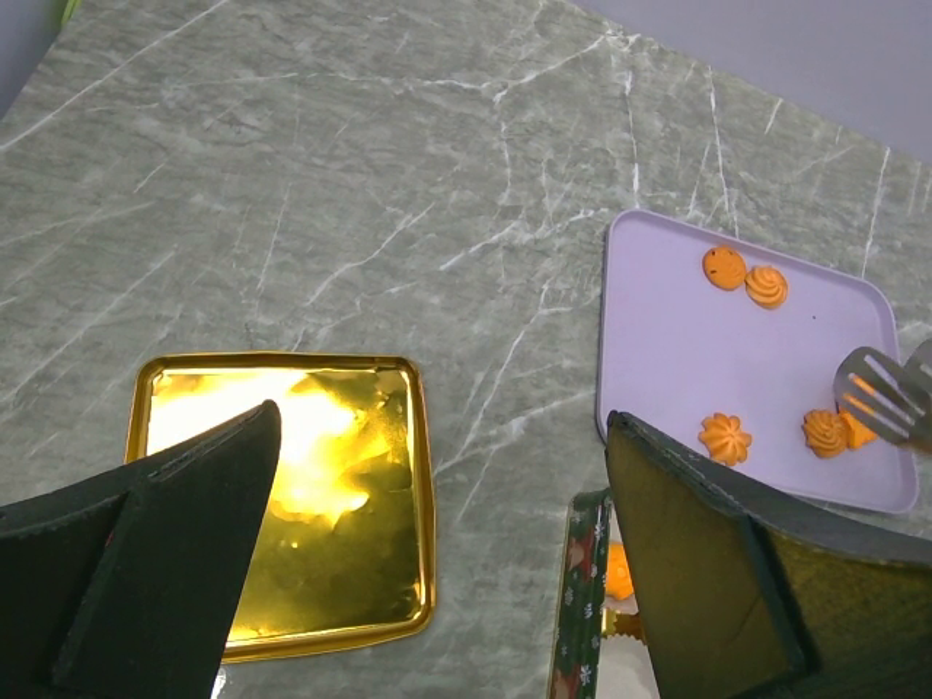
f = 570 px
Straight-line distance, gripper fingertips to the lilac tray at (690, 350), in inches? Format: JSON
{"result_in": 14.9}
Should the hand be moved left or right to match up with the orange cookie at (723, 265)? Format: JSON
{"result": "right"}
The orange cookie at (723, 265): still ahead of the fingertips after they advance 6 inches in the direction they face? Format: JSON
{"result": true}
